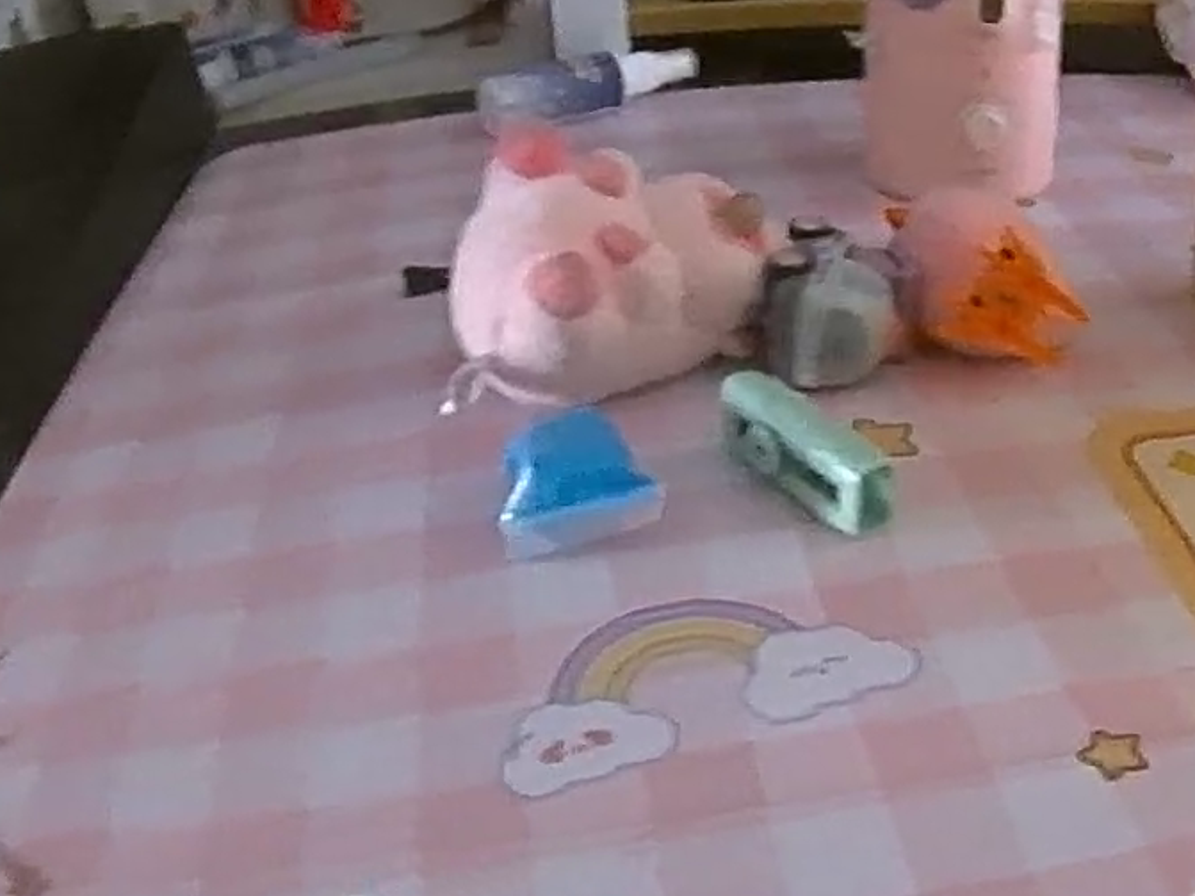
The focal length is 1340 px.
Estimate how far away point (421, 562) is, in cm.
36.8
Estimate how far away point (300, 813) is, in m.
0.30
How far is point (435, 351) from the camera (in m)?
0.46
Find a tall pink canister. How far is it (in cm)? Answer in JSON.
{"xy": [964, 9], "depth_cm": 49.5}
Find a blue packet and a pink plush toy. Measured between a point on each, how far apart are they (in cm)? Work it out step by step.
Blue packet: pixel (581, 481), depth: about 36.2 cm
Pink plush toy: pixel (595, 276), depth: about 38.4 cm
Gap in the image plane: about 6.3 cm
Depth gap = 38.4 - 36.2 = 2.2 cm
Distance = sqrt(gap in the image plane^2 + depth gap^2) = sqrt(6.3^2 + 2.2^2) = 6.7 cm
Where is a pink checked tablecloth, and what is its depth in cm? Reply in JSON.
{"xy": [471, 775], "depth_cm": 30.6}
